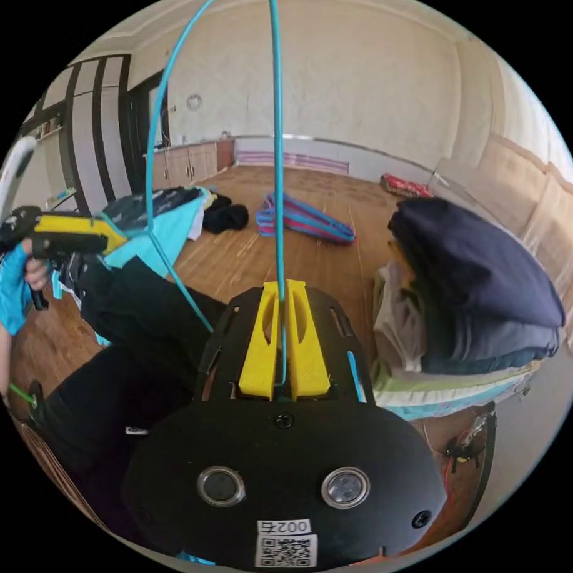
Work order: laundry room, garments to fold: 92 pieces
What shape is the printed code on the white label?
The printed code is square.
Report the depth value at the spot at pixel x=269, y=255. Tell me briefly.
It's 56.3 centimeters away.
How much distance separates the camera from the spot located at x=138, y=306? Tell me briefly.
I'd say 31.5 centimeters.
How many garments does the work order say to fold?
92 pieces
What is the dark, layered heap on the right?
It is a stack of folded clothes.
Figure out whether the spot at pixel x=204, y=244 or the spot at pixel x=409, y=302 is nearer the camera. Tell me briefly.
The spot at pixel x=409, y=302 is closer.
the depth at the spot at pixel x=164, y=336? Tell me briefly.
Depth: 29.7 centimeters.
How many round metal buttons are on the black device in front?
There are two round metal buttons.
